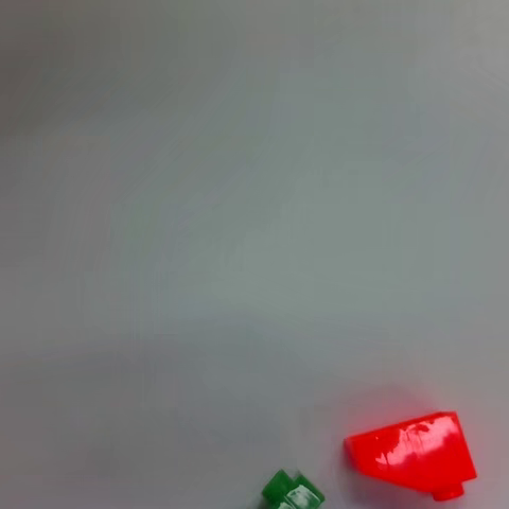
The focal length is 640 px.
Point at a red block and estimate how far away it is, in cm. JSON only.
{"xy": [409, 453], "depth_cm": 18.3}
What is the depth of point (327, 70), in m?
0.225
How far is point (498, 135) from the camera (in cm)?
21.7
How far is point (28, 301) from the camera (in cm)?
21.1
